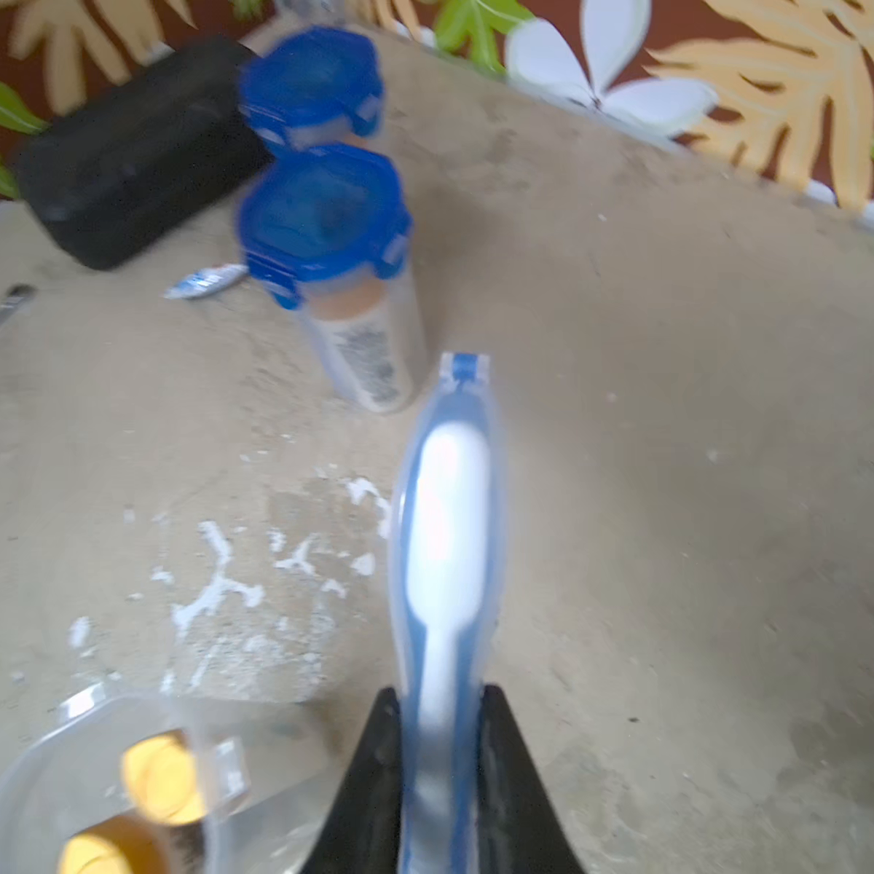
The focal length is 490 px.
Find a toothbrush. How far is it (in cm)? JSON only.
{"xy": [445, 559], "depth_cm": 7.7}
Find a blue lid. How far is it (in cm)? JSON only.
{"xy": [314, 80], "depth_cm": 29.5}
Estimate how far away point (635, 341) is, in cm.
36.0
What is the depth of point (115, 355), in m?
0.420
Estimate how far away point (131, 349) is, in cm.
42.1
